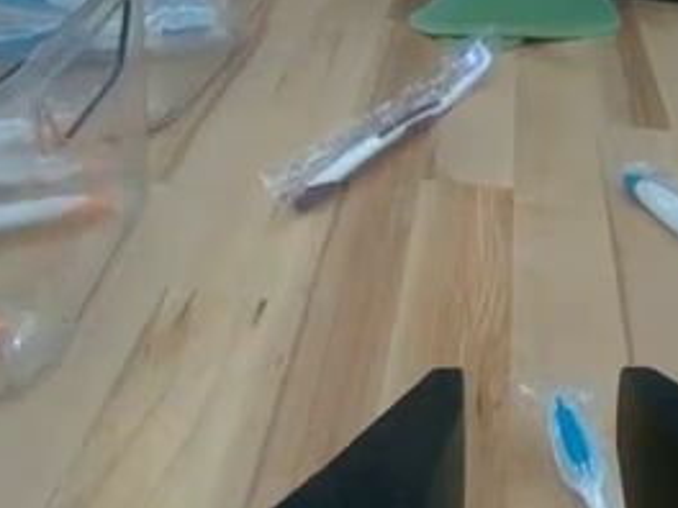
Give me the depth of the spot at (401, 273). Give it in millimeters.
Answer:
338
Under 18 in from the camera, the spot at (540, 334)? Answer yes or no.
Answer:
Yes.
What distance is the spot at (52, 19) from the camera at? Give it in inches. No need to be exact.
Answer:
19
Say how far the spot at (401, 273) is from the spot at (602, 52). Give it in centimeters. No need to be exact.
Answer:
27
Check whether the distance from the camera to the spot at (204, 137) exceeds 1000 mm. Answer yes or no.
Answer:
No.
